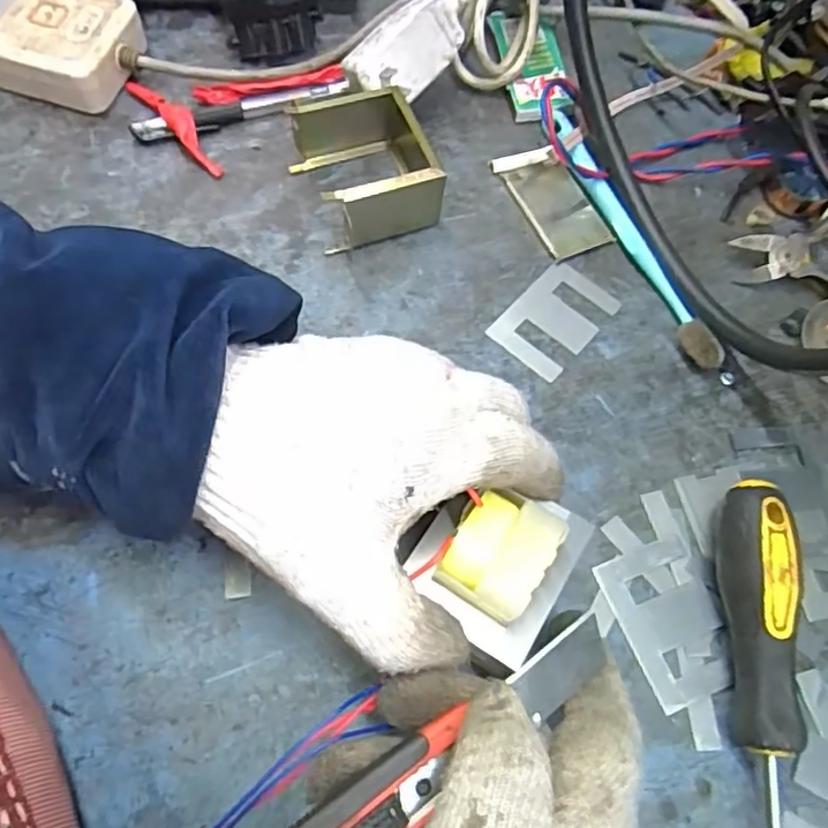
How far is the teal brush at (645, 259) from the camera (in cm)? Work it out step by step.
Edge pixels: (555, 117), (722, 366)
Real size parallel to the image plane ≈ 16.7 cm
Size in pixels = √((722 - 555)² + (366 - 117)²) = 300 px
Focal length ≈ 670 px
Depth = focal length · real size / size in pixels = 670 · 16.7 / 300 = 37.3 cm
